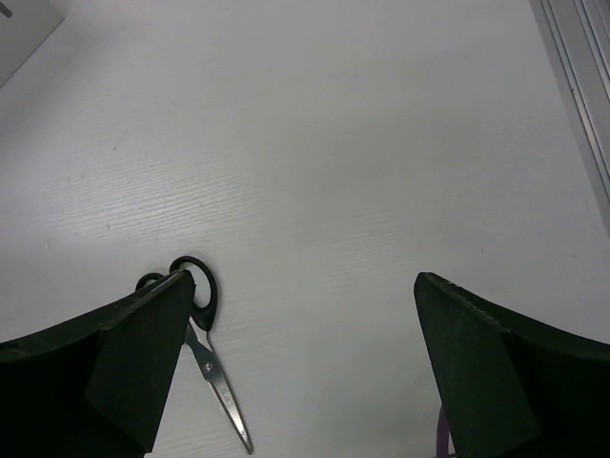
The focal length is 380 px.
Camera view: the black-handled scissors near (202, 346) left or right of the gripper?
I'd say left.
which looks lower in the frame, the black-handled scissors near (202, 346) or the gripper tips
In the frame, the black-handled scissors near (202, 346) appears lower than the gripper tips.
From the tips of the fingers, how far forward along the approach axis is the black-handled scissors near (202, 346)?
38 mm more.
